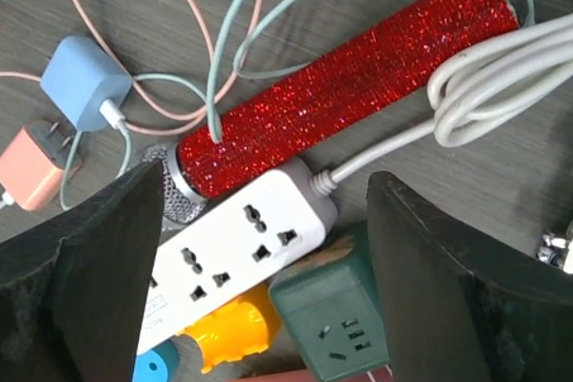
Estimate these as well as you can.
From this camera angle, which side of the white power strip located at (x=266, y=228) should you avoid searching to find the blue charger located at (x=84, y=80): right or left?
right
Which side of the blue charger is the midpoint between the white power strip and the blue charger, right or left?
right
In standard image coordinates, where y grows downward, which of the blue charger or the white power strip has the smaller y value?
the blue charger
